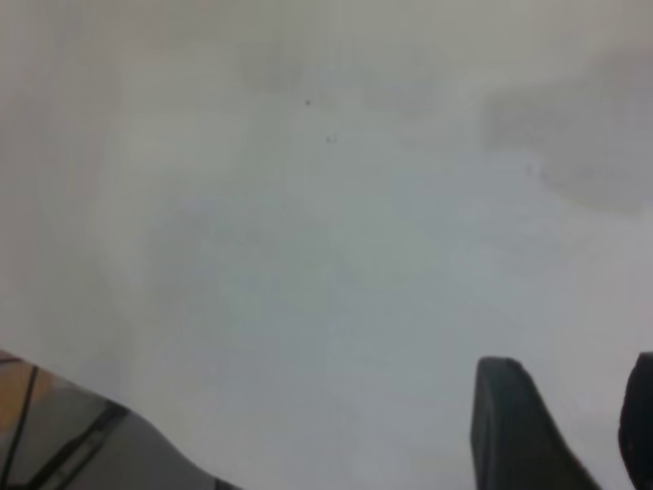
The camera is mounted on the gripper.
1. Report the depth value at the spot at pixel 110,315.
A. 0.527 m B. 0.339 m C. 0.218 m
B. 0.339 m
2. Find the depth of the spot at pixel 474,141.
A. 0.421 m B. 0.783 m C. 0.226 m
C. 0.226 m
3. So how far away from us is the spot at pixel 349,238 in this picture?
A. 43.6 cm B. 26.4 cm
B. 26.4 cm
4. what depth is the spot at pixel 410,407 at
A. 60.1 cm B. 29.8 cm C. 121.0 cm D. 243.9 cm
B. 29.8 cm
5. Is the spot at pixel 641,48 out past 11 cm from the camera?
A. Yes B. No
A. Yes
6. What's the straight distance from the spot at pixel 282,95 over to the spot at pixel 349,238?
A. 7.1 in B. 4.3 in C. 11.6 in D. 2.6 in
D. 2.6 in
